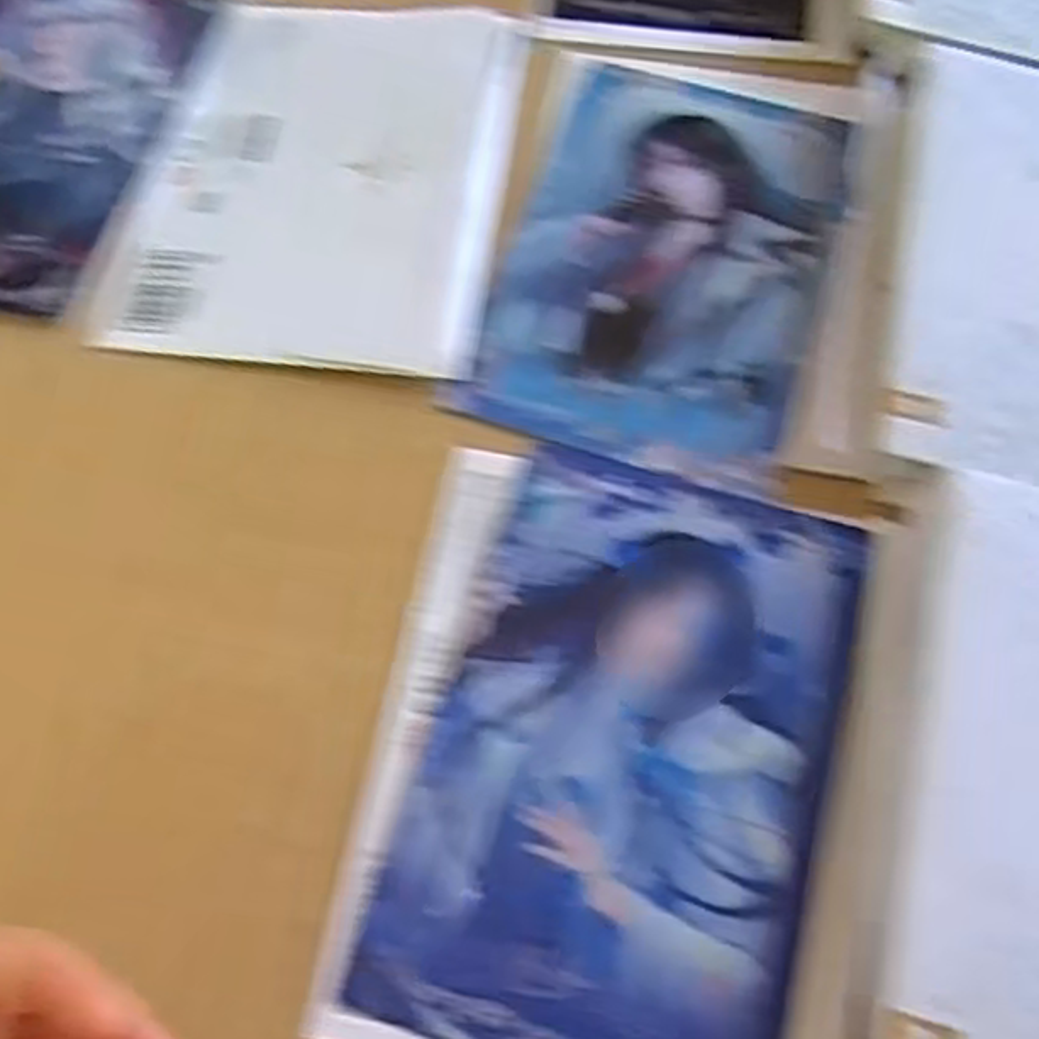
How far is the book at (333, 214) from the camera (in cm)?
44.8
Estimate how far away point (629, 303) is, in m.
0.422
